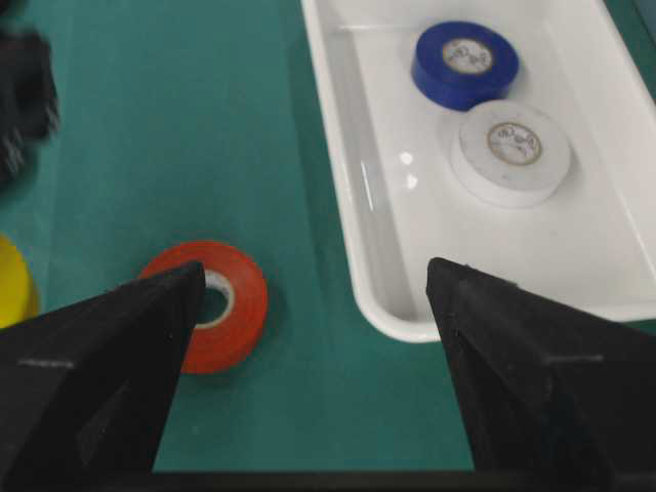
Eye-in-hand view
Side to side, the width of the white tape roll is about 7.4 cm.
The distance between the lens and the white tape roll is 43.5 cm.
